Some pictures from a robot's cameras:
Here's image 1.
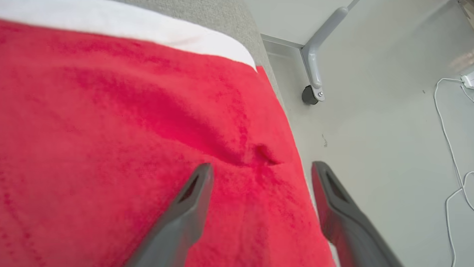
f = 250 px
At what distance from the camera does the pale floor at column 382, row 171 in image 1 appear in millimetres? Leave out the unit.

946

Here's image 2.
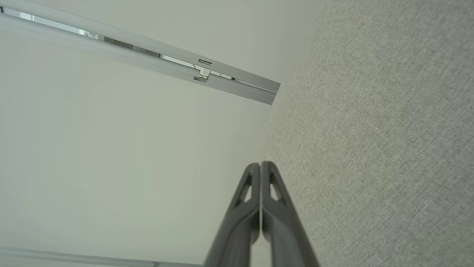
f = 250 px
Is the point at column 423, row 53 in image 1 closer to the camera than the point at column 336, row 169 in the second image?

No

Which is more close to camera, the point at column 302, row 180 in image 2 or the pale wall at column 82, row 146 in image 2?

point at column 302, row 180 in image 2

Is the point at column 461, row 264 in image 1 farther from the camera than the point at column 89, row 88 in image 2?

Yes

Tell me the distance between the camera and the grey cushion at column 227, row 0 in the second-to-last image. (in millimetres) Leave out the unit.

291

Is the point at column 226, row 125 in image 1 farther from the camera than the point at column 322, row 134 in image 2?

No

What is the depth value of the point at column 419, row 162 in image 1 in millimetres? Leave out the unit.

1072

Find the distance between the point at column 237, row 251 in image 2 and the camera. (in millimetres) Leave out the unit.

65

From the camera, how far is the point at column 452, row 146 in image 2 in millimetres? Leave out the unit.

130

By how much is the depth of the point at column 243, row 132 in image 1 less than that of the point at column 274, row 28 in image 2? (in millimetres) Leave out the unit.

493

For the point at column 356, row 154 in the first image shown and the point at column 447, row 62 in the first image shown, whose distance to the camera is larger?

point at column 447, row 62 in the first image shown

